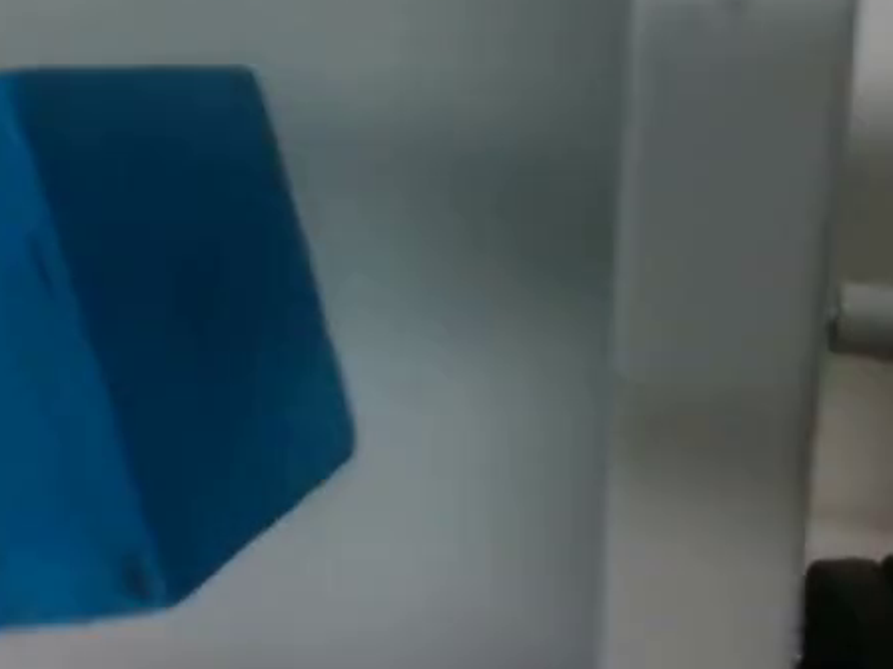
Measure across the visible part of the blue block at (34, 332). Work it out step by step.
Actual span ≈ 4.8 cm
Opposite edges: (8, 75), (64, 619)
Span in pixels = √((64 - 8)² + (619 - 75)²) = 547 px
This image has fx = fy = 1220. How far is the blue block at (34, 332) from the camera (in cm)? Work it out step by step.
Depth = focal length · actual span / span in pixels = 1220 · 4.8 / 547 = 10.7 cm
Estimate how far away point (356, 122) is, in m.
0.154
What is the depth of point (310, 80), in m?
0.155
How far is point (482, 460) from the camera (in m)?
0.157
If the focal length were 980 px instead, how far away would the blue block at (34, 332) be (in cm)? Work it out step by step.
Depth = focal length · actual span / span in pixels = 980 · 4.8 / 547 = 8.6 cm
